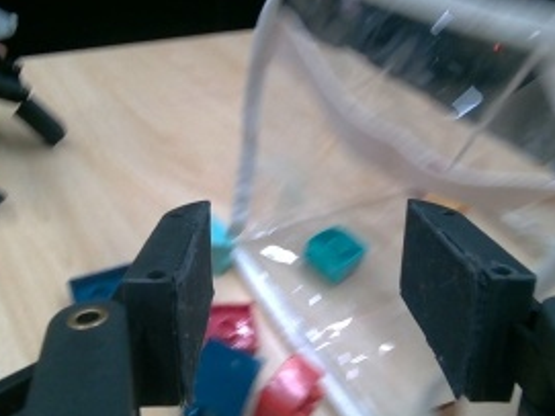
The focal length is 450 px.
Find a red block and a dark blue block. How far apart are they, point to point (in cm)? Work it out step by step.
Red block: at (291, 394), depth: about 21.5 cm
Dark blue block: at (228, 367), depth: about 22.0 cm
Gap in the image plane: about 3.3 cm
Depth gap = 22.0 - 21.5 = 0.5 cm
Straight-line distance = sqrt(gap in the image plane^2 + depth gap^2) = sqrt(3.3^2 + 0.5^2) = 3.3 cm
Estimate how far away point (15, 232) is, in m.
0.306
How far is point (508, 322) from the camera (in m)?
0.070
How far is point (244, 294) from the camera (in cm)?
29.6
